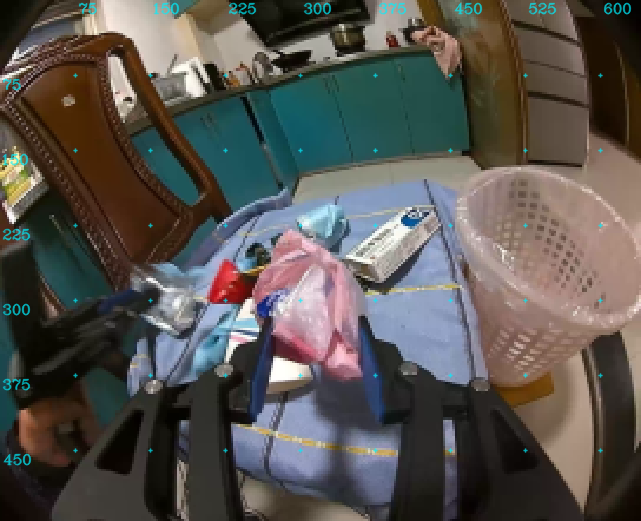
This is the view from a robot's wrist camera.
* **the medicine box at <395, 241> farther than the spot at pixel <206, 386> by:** 18.8cm
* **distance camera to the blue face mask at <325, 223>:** 31.4cm
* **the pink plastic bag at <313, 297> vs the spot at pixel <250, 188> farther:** the spot at pixel <250, 188>
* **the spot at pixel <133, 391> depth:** 21.8cm
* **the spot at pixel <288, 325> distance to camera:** 10.6cm
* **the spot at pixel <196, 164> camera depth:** 42.3cm
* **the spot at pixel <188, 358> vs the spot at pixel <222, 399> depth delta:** 19.9cm
